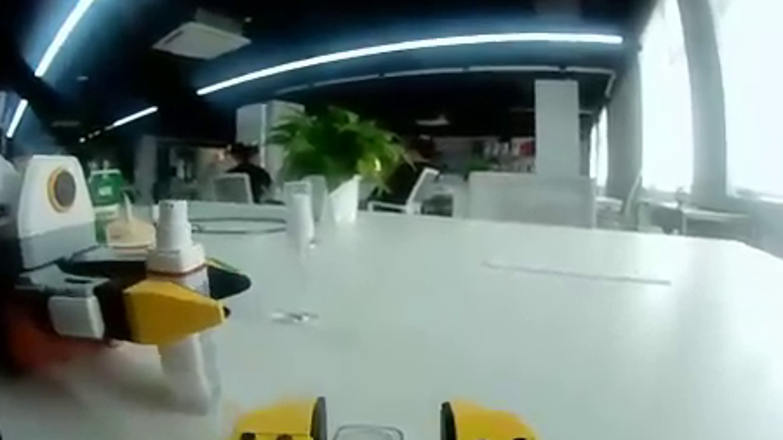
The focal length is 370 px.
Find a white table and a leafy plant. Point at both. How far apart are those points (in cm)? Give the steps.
White table: at (660, 355), depth ≈ 22.7 cm
Leafy plant: at (338, 146), depth ≈ 89.4 cm
Offset in the image plane ≈ 46.6 cm
Depth offset = 89.4 - 22.7 = 66.7 cm
Straight-line distance = sqrt(offset in the image plane^2 + depth offset^2) = sqrt(46.6^2 + 66.7^2) = 81.4 cm
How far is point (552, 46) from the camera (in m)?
3.621
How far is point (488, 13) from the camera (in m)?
3.058
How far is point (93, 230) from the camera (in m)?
0.189
